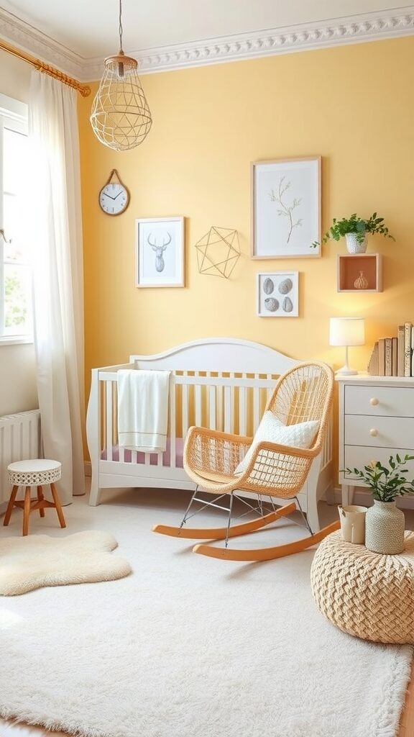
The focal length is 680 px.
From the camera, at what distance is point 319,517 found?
372 cm

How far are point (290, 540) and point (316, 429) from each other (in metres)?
0.56

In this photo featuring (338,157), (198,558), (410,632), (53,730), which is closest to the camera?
(53,730)

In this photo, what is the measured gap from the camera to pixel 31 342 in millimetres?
4020

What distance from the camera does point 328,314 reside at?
3.92 metres

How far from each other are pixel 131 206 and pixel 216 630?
287cm

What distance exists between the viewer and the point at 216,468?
3445mm

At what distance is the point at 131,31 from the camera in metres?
3.86

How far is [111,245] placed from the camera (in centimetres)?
447

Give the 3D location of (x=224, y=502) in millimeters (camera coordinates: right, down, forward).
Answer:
(105, 795, 4027)

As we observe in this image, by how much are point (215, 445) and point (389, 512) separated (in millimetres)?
1261

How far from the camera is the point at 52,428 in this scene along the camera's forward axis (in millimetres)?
3941

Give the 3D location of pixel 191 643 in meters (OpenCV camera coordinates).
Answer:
(-0.05, 0.92, 2.26)

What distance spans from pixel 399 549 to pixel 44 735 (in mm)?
1291

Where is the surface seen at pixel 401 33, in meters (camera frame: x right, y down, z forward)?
(1.05, -1.80, 3.63)

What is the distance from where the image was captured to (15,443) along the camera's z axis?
12.4 ft

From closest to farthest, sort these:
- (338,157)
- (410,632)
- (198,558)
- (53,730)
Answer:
(53,730) → (410,632) → (198,558) → (338,157)

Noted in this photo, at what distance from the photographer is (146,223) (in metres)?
4.33

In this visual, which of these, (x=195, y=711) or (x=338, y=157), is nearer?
(x=195, y=711)

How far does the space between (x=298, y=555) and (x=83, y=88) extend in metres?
3.17

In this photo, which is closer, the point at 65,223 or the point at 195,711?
the point at 195,711

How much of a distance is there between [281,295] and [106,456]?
1.40 meters

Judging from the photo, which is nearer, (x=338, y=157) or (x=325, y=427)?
(x=325, y=427)
